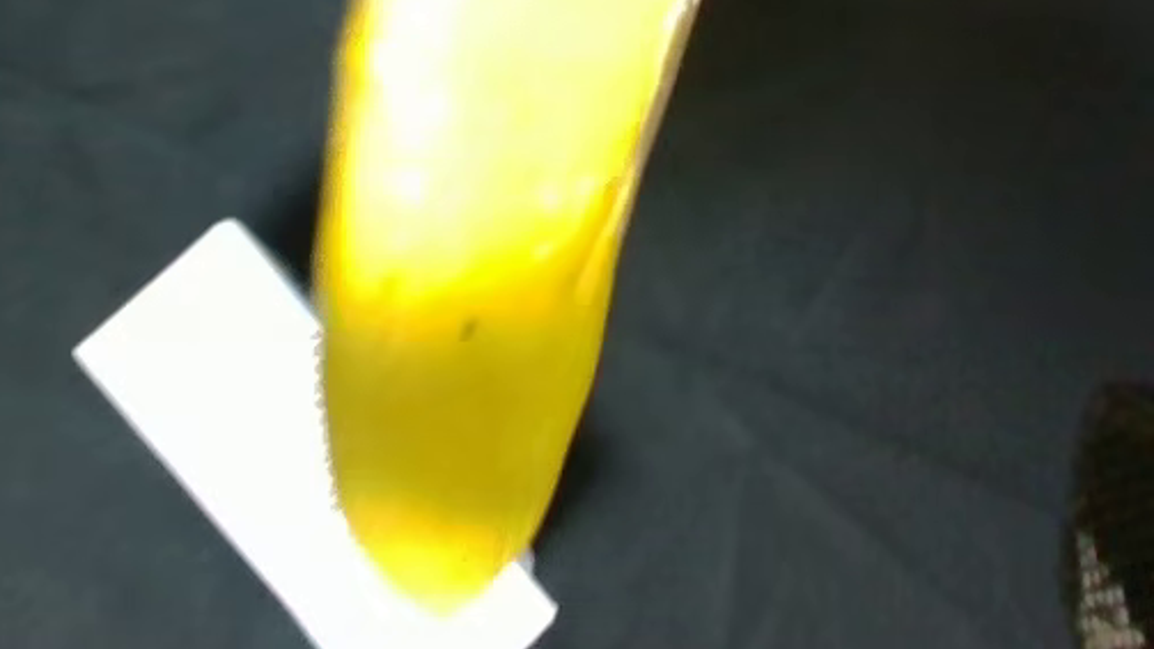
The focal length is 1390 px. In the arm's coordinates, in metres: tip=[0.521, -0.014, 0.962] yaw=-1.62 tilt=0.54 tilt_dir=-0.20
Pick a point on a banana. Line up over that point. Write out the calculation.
Banana: at (457, 209)
Going straight down, the gripper lands at: (442, 479)
Gap right in the picture ~ 0.000 m
Gap up in the picture ~ 0.026 m
Picture right, in the arm's axes = (cos(yaw), sin(yaw)) = (cos(-1.62), sin(-1.62)) = (-0.049, -0.999)
Picture up, in the arm's axes = (-sin(yaw), cos(yaw)) = (0.999, -0.049)
Move = gap right * picture right + gap up * picture up = 0.000 * (-0.049, -0.999) + 0.026 * (0.999, -0.049) = (0.026, -0.001) m
Goal = tip + move = (0.521, -0.014) + (0.026, -0.001) = (0.547, -0.015) m
Distance to move = sqrt(0.026**2 + (-0.001)**2) = 0.026 m
Lined up to begin with (within 0.02 m)? 0.026 >= 0.02, so no
